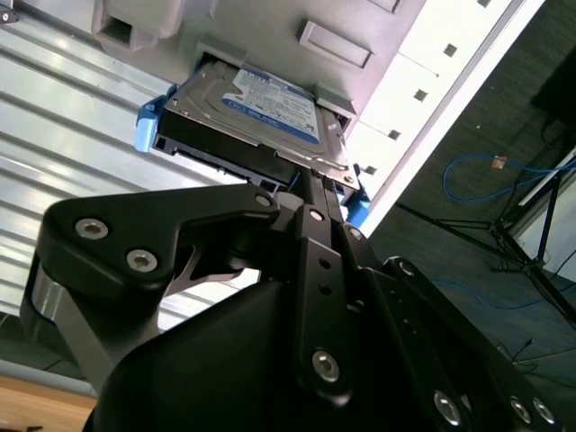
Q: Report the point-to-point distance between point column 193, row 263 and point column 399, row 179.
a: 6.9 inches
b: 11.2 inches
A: b: 11.2 inches
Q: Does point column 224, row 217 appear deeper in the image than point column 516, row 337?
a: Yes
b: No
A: b: No
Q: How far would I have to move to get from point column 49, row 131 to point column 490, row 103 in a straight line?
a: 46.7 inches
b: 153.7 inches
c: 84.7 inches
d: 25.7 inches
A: a: 46.7 inches
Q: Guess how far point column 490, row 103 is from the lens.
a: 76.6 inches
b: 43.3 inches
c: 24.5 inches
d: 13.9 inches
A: b: 43.3 inches
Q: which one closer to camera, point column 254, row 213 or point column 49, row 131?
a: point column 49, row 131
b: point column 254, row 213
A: b: point column 254, row 213
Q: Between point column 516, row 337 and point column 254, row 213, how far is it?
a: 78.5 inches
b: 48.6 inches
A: a: 78.5 inches
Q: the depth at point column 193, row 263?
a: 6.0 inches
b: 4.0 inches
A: b: 4.0 inches
